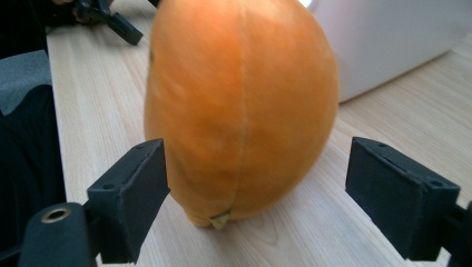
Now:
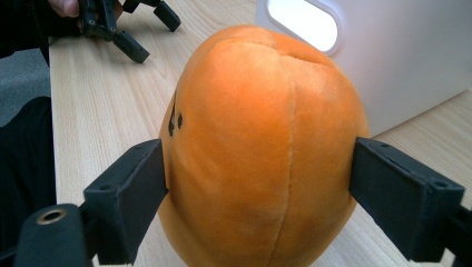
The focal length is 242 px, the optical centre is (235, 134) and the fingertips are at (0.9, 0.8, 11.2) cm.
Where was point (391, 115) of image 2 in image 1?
[374, 71]
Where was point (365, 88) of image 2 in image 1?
[343, 45]
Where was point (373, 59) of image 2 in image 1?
[349, 12]
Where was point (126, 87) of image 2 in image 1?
[122, 66]
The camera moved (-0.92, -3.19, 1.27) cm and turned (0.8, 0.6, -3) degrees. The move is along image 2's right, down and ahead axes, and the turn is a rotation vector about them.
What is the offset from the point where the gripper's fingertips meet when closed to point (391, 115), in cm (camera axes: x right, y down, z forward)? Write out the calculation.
Same point in image 1: (374, 71)
Lens distortion: small
Without the rotation = (374, 71) rotated by (-0.8, -0.6, 3) degrees = (373, 82)
Shift in y = 82 - 115 = -33 px
Pixels from centre = 82 - 134 = -52 px
Depth = (focal length * move down - pixels from centre * move ahead) / shift = (242 * (-3.19) - (-52) * 1.27) / (-33) = (-771.98 - (-66.04)) / (-33) = -705.94 / (-33) = 21.4 cm
Right of the camera = (x - centre x) * depth / focal length = (391 - 235) * 21.4 / 242 = 13.8 cm
Down from the camera = (y - centre y) * depth / focal length = (115 - 134) * 21.4 / 242 = -1.7 cm
Offset = (right, down, depth) - fingertips = (13.8, -1.7, 21.4) - (0.9, 0.8, 11.2) = (12.9, -2.5, 10.2) cm
Between the fingers? no
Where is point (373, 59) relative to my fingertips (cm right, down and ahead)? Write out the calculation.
Same point in image 1: (349, 12)
Lens distortion: small
Without the rotation = (349, 12) rotated by (-0.8, -0.6, 3) degrees = (351, 23)
Shift in y = 23 - 59 = -36 px
Pixels from centre = 23 - 134 = -111 px
Depth = (focal length * move down - pixels from centre * move ahead) / shift = (242 * (-3.19) - (-111) * 1.27) / (-36) = (-771.98 - (-140.97)) / (-36) = -631.01 / (-36) = 17.5 cm
Right of the camera = (x - centre x) * depth / focal length = (373 - 235) * 17.5 / 242 = 10.0 cm
Down from the camera = (y - centre y) * depth / focal length = (59 - 134) * 17.5 / 242 = -5.4 cm
Offset = (right, down, depth) - fingertips = (10.0, -5.4, 17.5) - (0.9, 0.8, 11.2) = (9.1, -6.2, 6.3) cm
Between the fingers? no
